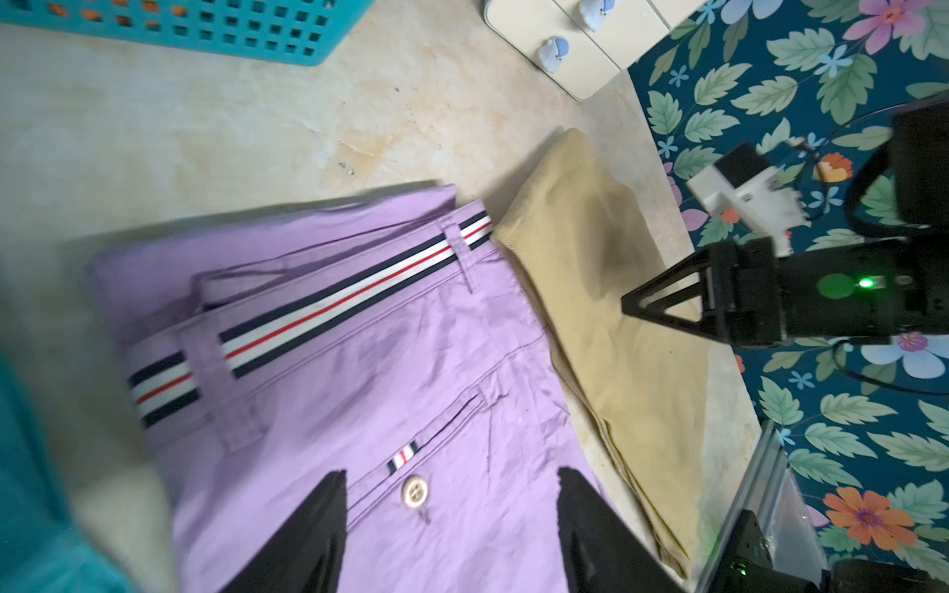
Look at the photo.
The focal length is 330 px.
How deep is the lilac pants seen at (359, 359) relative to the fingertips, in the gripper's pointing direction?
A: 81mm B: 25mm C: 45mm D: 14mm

A

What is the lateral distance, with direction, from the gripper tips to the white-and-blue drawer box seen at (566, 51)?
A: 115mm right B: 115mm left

A

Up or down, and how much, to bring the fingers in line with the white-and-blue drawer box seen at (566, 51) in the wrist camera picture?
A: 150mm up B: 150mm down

A

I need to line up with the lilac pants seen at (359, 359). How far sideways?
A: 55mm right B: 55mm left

B

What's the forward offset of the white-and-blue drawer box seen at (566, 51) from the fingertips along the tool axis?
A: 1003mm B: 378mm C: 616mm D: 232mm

B

